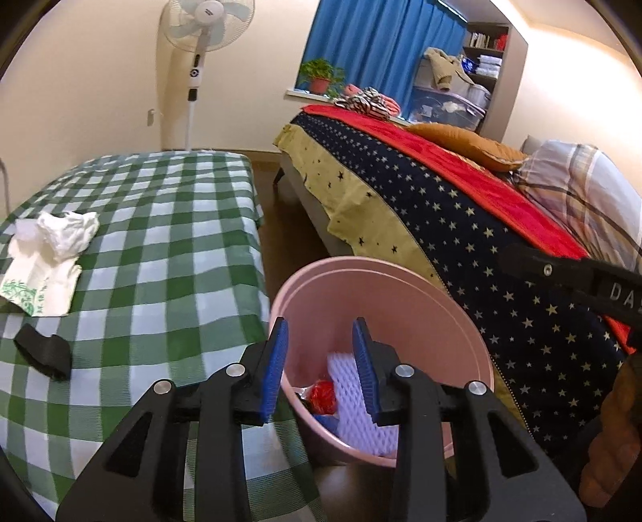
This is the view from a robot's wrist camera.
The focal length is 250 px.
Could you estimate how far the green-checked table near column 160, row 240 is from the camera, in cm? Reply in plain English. From the viewpoint of this photo, the green-checked table near column 160, row 240 is 22.8 cm away.
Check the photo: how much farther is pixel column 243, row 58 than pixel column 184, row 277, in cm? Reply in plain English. Along the optical axis, pixel column 243, row 58 is offset behind pixel column 184, row 277 by 79.5 cm.
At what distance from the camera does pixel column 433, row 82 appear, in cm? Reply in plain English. In this image, the depth of pixel column 433, row 82 is roughly 164.7 cm.
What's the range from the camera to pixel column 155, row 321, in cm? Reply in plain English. Along the camera's viewing axis, pixel column 155, row 321 is 15.9 cm out.
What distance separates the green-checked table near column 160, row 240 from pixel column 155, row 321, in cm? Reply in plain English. Straight-line distance, the green-checked table near column 160, row 240 to pixel column 155, row 321: 10.8 cm.
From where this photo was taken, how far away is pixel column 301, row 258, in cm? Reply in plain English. Judging by eye, pixel column 301, row 258 is 88.0 cm from the camera.
